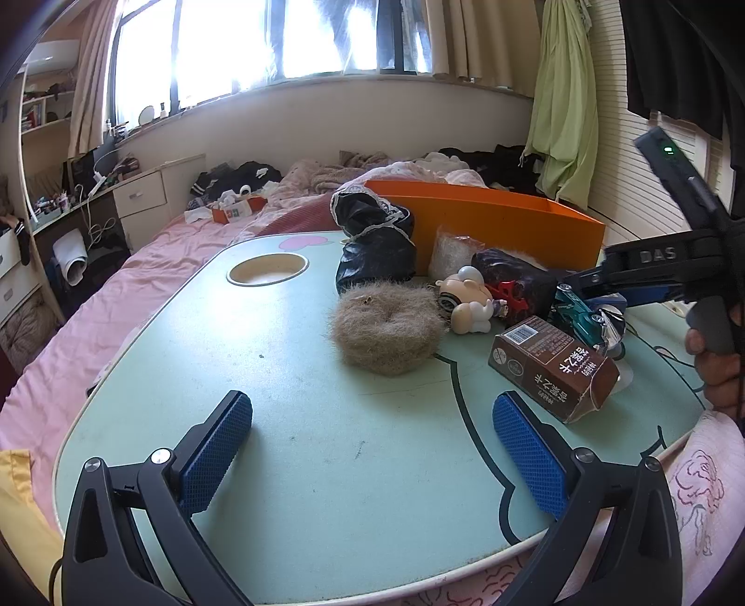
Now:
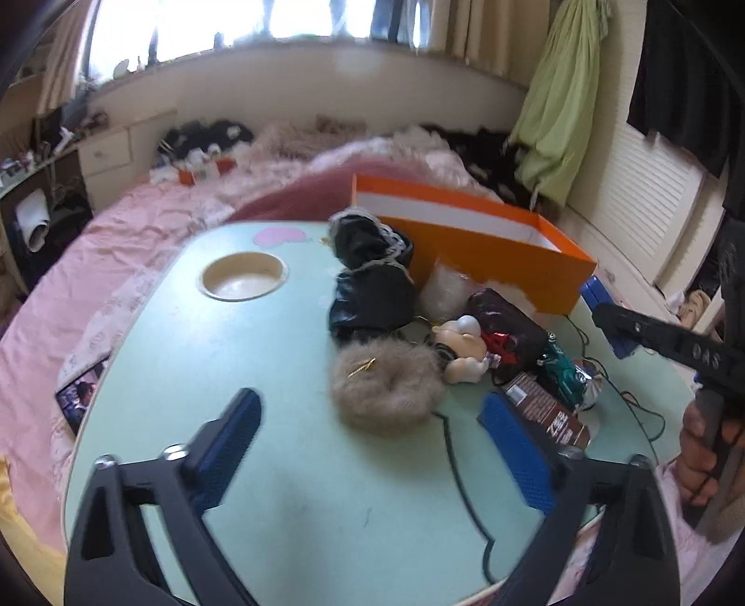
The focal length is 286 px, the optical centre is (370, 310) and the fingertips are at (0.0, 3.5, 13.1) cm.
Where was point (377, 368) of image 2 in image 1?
[374, 303]
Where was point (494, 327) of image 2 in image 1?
[500, 277]
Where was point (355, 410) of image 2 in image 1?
[351, 338]
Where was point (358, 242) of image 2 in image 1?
[356, 209]
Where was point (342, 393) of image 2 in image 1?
[338, 325]
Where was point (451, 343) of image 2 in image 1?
[453, 290]
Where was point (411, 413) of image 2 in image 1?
[406, 337]
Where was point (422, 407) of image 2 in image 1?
[418, 331]
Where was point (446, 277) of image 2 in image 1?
[450, 243]
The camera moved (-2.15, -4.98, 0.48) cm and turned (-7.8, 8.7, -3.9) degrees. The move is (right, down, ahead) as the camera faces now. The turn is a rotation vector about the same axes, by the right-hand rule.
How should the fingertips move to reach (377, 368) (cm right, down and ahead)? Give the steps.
Match in image 1: (374, 303)
Lens distortion: small
Corrected for the turn = (374, 303) rotated by (7.8, -8.7, 3.9) degrees = (332, 262)
Parallax in y = 262 - 368 = -106 px
Pixels from centre = 262 - 310 = -48 px
Depth = (focal length · move down - pixels from centre · move ahead) / parallax = (286 · (-4.98) - (-48) · 0.48) / (-106) = (-1424.28 - (-23.04)) / (-106) = -1401.24 / (-106) = 13.2 cm
Right of the camera = (x - centre x) · depth / focal length = (377 - 370) · 13.2 / 286 = 0.3 cm
Down from the camera = (y - centre y) · depth / focal length = (368 - 310) · 13.2 / 286 = 2.7 cm
Offset = (right, down, depth) - fingertips = (0.3, 2.7, 13.2) - (0.0, 3.5, 13.1) = (0.3, -0.8, 0.1) cm
Between the fingers? yes
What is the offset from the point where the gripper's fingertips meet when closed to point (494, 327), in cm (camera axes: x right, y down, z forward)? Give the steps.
Match in image 1: (500, 277)
Lens distortion: small
Corrected for the turn = (500, 277) rotated by (7.8, -8.7, 3.9) degrees = (456, 247)
Parallax in y = 247 - 327 = -80 px
Pixels from centre = 247 - 310 = -63 px
Depth = (focal length · move down - pixels from centre · move ahead) / parallax = (286 · (-4.98) - (-63) · 0.48) / (-80) = (-1424.28 - (-30.24)) / (-80) = -1394.04 / (-80) = 17.4 cm
Right of the camera ≈ 8.2 cm
Down from the camera ≈ 1.1 cm
Offset = (right, down, depth) - fingertips = (8.2, 1.1, 17.4) - (0.0, 3.5, 13.1) = (8.2, -2.4, 4.3) cm
Between the fingers? no
